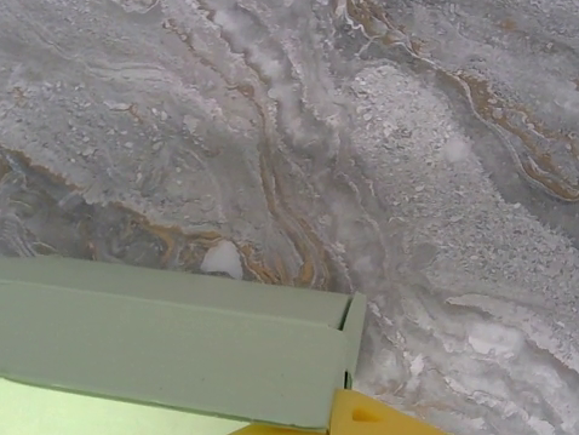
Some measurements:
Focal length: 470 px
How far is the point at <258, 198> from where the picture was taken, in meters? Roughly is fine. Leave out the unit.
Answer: 0.24
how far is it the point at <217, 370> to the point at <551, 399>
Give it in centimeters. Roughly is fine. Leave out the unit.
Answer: 18
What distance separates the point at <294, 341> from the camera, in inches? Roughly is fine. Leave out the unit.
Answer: 4
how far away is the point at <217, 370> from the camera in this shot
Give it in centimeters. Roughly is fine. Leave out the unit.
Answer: 9
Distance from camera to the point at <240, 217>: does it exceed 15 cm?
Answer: yes
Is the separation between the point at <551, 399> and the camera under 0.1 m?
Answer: no
